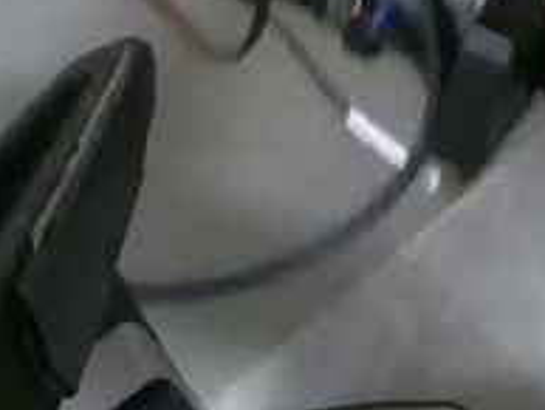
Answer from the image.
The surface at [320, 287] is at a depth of 47.2 in.
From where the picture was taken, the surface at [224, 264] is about 45.2 in away.
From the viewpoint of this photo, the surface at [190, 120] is 40.1 in away.
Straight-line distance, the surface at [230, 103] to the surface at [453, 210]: 11.9 in.
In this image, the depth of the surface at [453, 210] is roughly 43.7 in.
